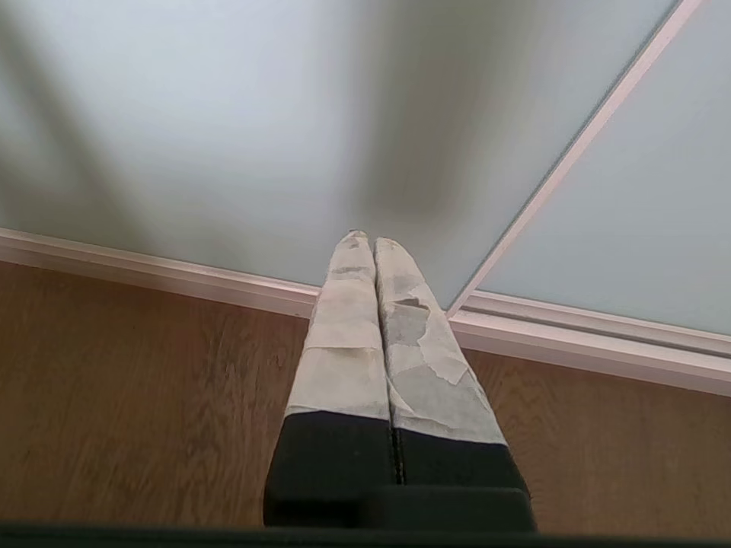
So how far is the spot at [244, 250] from the spot at [287, 135] (inches)? Answer in JSON.
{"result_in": 10.2}
Camera-wise, the spot at [93, 88] or the spot at [572, 488], which is closer? Answer in JSON.
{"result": "spot at [93, 88]"}
please estimate depth for the spot at [244, 250]
(Unit: inches) Answer in JSON.
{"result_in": 26.3}
Could you check which is nearer to the camera, the spot at [287, 135] or the spot at [671, 428]? Answer in JSON.
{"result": "spot at [287, 135]"}
Not the pixel distance, the real one: how far is the spot at [93, 88] from the spot at [572, 488] (inches)? Answer in JSON.
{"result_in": 32.2}
whats closer to the camera the spot at [80, 125] or the spot at [96, 403]
Answer in JSON.
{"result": "spot at [80, 125]"}
Estimate the distance that separates the spot at [96, 403] and the spot at [80, 125]. (Unit: inches) Answer in JSON.
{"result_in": 15.7}
